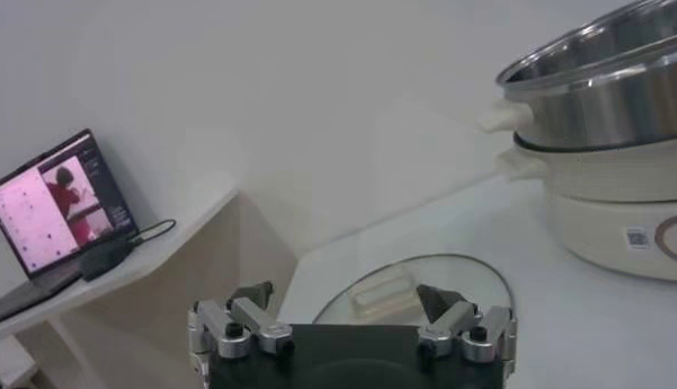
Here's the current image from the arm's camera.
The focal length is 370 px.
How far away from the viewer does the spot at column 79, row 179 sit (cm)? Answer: 84.4
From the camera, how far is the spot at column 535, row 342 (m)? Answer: 0.367
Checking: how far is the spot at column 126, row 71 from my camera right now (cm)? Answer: 78.8
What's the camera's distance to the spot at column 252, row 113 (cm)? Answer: 78.3
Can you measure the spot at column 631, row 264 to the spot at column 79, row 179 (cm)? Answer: 101.6
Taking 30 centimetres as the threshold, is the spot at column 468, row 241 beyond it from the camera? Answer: Yes
